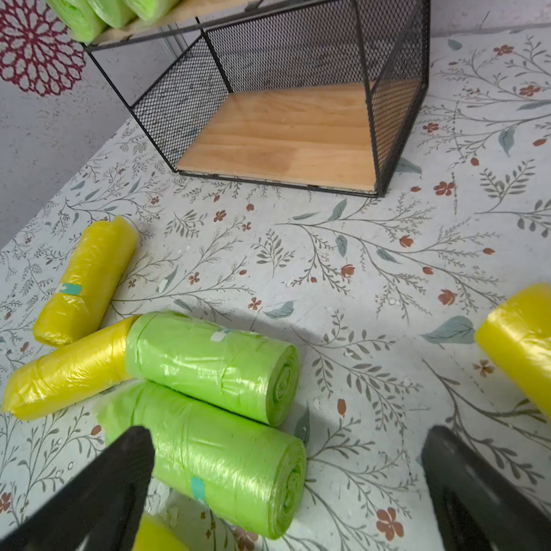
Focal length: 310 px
> Which side border of the image, left or right, has more space between it and the yellow trash-bag roll near x=71, y=314?
right
> If someone blew on the yellow trash-bag roll near x=71, y=314 from the side facing away from the middle of the photo, which way would it drift in the image, right or left?
right
